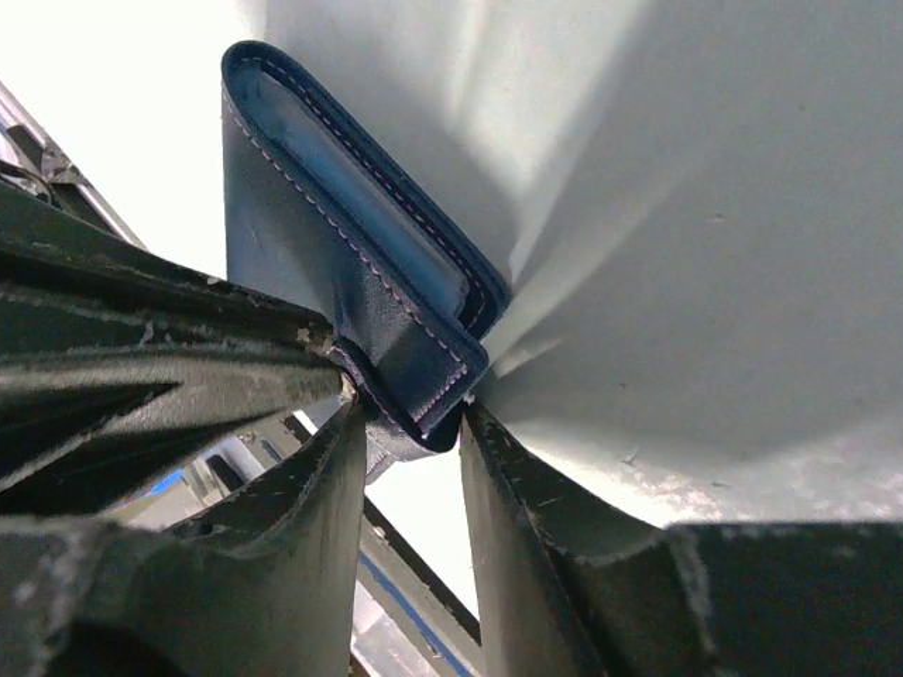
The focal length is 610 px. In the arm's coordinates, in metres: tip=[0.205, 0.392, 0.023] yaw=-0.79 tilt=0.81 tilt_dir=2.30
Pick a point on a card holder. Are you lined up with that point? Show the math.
Card holder: at (346, 243)
Where the gripper would land if it went straight down: (413, 411)
Gap right in the image ≈ -0.014 m
Gap up in the image ≈ 0.047 m
Image right, in the arm's axes = (cos(yaw), sin(yaw)) = (cos(-0.79), sin(-0.79)) = (0.704, -0.710)
Image up, in the arm's axes = (-sin(yaw), cos(yaw)) = (0.710, 0.704)
Move = gap right * image right + gap up * image up = -0.014 * (0.704, -0.710) + 0.047 * (0.710, 0.704) = (0.024, 0.043) m
New position = tip + move = (0.205, 0.392) + (0.024, 0.043) = (0.229, 0.435) m
Length of the move = sqrt(0.024^2 + 0.043^2) = 0.049 m
Lined up (within 0.02 m)? 0.049 >= 0.02, so no
